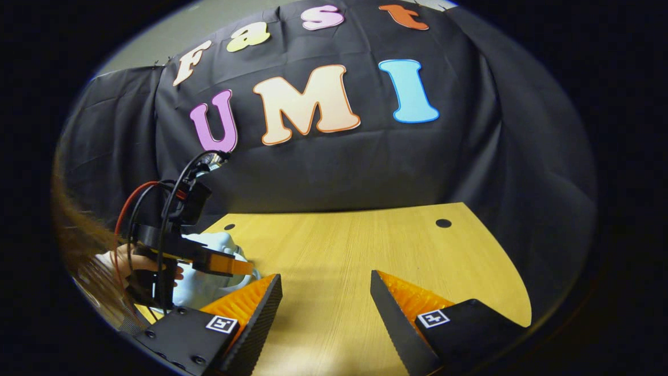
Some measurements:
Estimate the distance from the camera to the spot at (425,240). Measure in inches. 19.4
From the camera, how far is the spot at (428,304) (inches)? 3.1
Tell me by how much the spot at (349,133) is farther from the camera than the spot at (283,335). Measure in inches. 16.6
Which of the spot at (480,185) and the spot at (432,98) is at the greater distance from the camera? spot at (480,185)
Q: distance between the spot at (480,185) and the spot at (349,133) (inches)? 25.9
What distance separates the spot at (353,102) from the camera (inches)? 25.1
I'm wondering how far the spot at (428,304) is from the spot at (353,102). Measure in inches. 28.3
